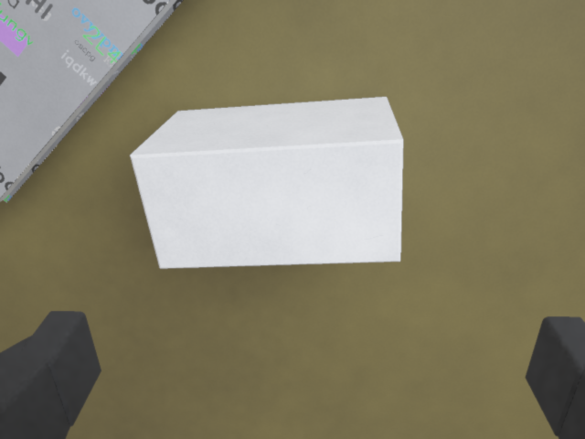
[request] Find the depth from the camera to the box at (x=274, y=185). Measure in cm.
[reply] 14.3cm
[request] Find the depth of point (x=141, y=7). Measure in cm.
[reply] 15.2cm
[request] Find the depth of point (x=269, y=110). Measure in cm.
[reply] 17.5cm
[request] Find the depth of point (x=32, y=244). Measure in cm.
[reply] 22.4cm
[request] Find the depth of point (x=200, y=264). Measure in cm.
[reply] 15.9cm
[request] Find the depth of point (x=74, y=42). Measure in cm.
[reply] 15.9cm
